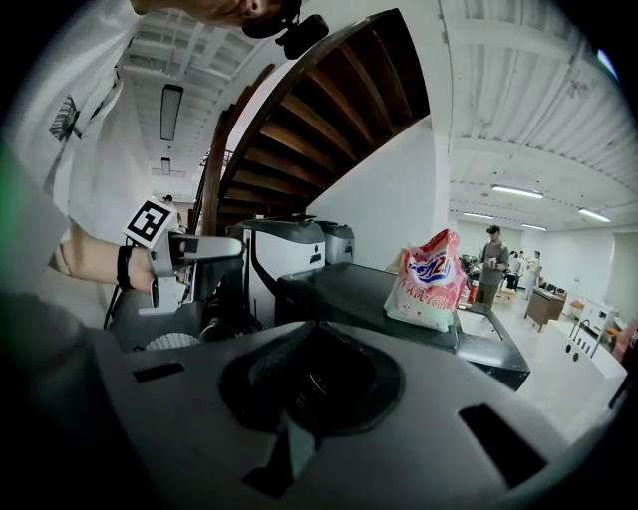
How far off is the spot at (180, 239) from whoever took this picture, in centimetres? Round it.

16 centimetres

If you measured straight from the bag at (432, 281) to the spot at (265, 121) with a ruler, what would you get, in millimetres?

1338 millimetres

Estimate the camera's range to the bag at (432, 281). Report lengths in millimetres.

292 millimetres

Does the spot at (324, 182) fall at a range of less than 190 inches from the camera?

yes

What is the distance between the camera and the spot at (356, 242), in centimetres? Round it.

182 centimetres

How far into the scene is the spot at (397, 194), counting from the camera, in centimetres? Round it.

150 centimetres

